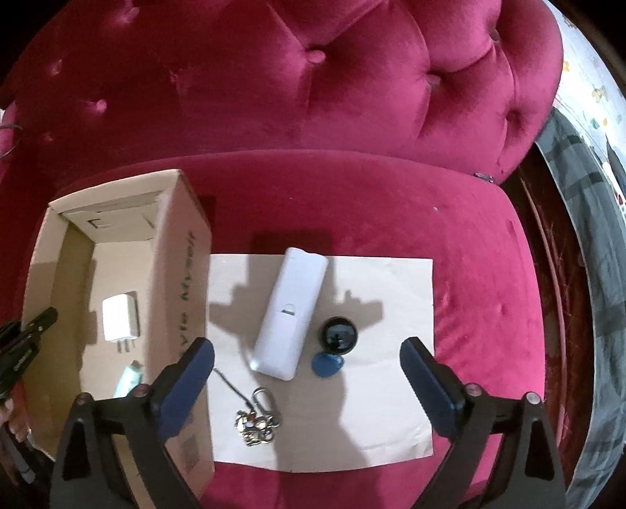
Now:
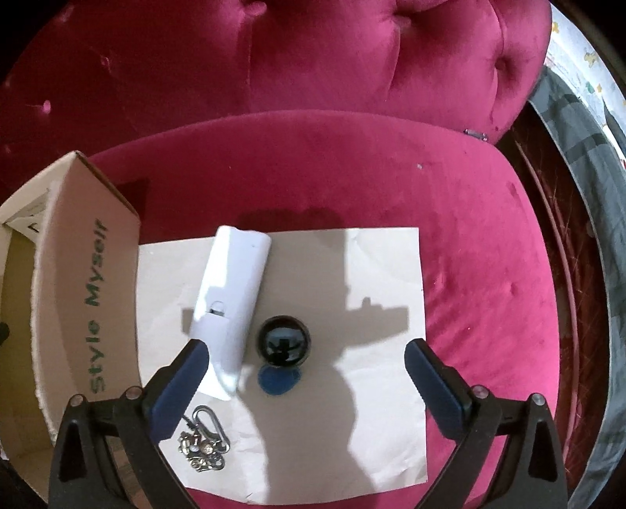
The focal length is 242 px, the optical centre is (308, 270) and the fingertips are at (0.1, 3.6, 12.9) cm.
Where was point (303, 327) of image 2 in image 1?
[353, 325]
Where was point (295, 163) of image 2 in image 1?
[342, 200]
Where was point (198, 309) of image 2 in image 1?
[271, 309]
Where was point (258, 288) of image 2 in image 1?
[317, 295]
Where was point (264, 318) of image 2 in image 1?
[325, 318]
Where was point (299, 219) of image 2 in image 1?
[346, 247]
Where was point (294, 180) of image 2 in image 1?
[340, 213]
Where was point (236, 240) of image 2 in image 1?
[303, 260]
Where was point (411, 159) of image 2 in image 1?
[430, 202]
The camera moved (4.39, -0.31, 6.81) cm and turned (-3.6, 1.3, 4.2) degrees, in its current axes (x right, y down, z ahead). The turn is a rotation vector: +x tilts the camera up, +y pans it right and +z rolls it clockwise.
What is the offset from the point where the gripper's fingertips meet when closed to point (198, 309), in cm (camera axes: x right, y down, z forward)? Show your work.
Match in image 1: (271, 309)
Lens distortion: too large to triangulate
Depth by eye ≈ 16.7 cm
Right of the camera ≈ -8.3 cm
Down from the camera ≈ 2.9 cm
From the fingertips = (right, down, depth) - fingertips = (-8.3, 2.9, 16.7) - (0.1, 3.6, 12.9) = (-8.4, -0.7, 3.8) cm
Between the fingers? no
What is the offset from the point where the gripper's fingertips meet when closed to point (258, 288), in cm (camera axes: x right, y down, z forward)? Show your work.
Match in image 1: (317, 295)
Lens distortion: small
Corrected for the turn = (317, 295) rotated by (3.6, -1.3, -4.2) degrees = (313, 279)
Parallax in x = 313 - 258 = 55 px
Pixels from centre = 313 - 308 = 5 px
Depth = (focal length · move right - pixels from centre · move ahead) / parallax = (242 · 4.39 - 5 · 6.81) / 55 = (1062.38 - 34.05) / 55 = 1028.33 / 55 = 18.7 cm
Right of the camera = (x - centre x) · depth / focal length = (258 - 308) · 18.7 / 242 = -3.9 cm
Down from the camera = (y - centre y) · depth / focal length = (288 - 270) · 18.7 / 242 = 1.4 cm
From the fingertips = (right, down, depth) - fingertips = (-3.9, 1.4, 18.7) - (0.1, 3.6, 12.9) = (-4.0, -2.2, 5.8) cm
Between the fingers? no
